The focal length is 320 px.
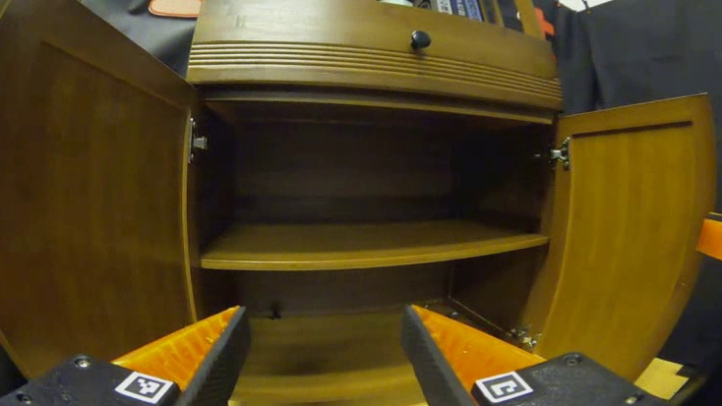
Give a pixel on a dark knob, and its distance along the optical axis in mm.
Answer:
[421, 39], 327 mm

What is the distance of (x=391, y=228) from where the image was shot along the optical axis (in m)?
0.586

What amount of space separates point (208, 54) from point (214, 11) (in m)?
0.072

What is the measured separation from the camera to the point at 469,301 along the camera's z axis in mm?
699

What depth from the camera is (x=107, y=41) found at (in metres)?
0.119

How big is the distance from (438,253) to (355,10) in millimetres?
361

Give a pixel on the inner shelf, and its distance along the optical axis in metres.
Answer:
(367, 244), 0.442 metres

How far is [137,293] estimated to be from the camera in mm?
185

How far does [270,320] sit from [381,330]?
257 millimetres

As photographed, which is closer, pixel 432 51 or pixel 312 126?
pixel 432 51

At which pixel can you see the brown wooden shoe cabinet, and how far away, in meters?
(378, 48), 0.331 meters

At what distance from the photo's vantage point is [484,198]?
2.153 ft

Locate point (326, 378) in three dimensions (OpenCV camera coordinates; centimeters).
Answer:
(-4.9, 34.6, 46.1)

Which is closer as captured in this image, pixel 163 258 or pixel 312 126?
pixel 163 258

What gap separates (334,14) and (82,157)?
0.330m

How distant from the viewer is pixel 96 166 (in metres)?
0.138

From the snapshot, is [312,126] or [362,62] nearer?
[362,62]

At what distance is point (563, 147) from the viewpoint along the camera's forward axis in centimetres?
41.4

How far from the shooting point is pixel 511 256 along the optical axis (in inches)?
22.00

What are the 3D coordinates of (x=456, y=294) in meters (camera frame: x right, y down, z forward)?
(0.252, 0.272, 0.764)
